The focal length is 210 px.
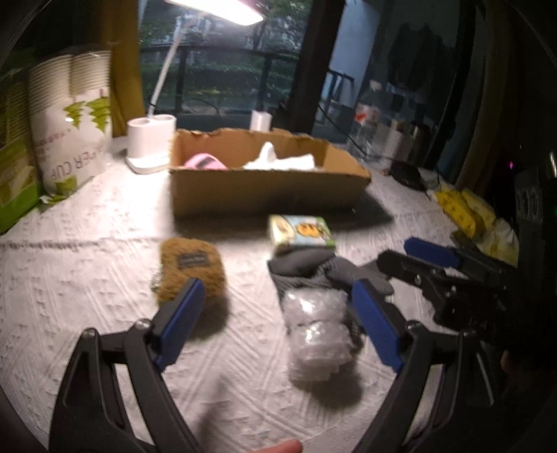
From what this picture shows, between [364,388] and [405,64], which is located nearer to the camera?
[364,388]

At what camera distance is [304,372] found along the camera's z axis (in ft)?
0.369

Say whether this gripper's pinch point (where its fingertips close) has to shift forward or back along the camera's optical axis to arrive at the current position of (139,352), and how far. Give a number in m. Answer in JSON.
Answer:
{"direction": "back", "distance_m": 0.078}

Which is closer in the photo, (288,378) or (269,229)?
(288,378)

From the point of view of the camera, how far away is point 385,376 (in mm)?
127

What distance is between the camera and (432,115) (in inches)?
44.86

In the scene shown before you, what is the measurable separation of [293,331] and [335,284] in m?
0.065

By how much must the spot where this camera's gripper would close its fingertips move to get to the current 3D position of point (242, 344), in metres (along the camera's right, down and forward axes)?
(-0.025, 0.053, 0.006)

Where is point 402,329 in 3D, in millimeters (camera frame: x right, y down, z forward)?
(50, 42, 67)

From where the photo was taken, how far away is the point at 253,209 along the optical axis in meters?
0.248

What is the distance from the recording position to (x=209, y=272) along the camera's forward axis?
14.7cm

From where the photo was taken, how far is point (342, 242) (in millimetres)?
253

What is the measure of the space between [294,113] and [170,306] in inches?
23.60

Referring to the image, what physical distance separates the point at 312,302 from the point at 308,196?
14.9 cm

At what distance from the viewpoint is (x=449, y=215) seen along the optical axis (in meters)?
0.383

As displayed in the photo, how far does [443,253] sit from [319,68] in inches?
21.87

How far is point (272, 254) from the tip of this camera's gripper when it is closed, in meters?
0.081

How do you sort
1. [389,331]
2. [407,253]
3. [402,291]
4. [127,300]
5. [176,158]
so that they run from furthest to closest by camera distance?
[176,158] > [402,291] > [407,253] > [127,300] > [389,331]

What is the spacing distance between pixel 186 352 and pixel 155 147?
1.064ft

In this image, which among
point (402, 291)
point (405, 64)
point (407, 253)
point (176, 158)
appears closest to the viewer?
point (407, 253)

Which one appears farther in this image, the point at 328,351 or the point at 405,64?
the point at 405,64

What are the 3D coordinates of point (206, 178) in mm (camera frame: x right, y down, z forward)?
(-68, -45, 195)

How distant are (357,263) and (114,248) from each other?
0.263m

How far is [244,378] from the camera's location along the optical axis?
117 millimetres

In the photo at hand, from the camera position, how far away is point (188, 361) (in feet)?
0.380

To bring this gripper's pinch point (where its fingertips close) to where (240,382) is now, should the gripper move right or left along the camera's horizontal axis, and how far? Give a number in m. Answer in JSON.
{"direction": "left", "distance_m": 0.024}

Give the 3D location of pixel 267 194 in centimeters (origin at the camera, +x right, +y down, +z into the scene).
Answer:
(-1.1, -3.4, 23.7)
